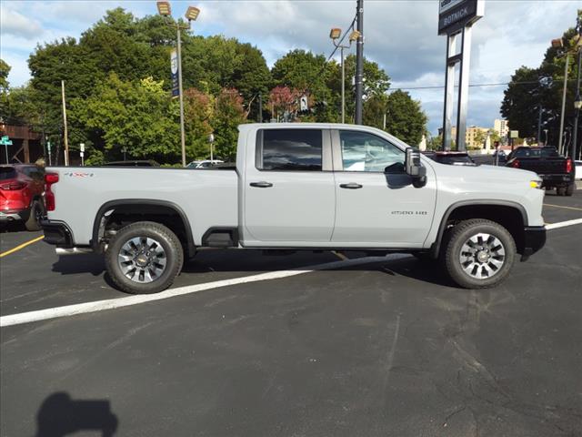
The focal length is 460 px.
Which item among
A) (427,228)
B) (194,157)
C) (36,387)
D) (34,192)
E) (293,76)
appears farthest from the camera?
(293,76)

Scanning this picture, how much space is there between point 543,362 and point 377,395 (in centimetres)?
141

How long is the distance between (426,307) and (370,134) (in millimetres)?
1998

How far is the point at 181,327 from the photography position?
432cm

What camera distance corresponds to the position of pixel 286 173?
5.14m

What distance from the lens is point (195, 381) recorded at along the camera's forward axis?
3.28m

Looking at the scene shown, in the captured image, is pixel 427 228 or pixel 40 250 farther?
pixel 40 250

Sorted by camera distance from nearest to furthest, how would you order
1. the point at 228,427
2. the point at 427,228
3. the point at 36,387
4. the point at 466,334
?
1. the point at 228,427
2. the point at 36,387
3. the point at 466,334
4. the point at 427,228

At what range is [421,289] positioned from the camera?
5395mm

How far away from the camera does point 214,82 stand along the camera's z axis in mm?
61125

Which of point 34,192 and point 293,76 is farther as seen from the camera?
point 293,76

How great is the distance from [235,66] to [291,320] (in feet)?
215

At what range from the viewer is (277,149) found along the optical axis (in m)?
5.24

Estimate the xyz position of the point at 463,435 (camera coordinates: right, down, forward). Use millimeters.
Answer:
(980, 1234, 2617)

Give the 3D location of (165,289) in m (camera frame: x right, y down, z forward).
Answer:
(-1.49, 0.83, 5.44)

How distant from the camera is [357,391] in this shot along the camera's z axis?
3.12 meters

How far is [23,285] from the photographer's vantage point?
5.89 meters

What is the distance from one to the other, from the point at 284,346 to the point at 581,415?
2103mm

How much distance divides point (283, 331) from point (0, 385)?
7.21 feet

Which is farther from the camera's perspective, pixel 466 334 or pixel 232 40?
pixel 232 40

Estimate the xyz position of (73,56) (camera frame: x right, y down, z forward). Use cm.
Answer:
(-2376, -1761, 5019)

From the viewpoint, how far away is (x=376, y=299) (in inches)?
198

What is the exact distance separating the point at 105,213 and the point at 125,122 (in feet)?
108
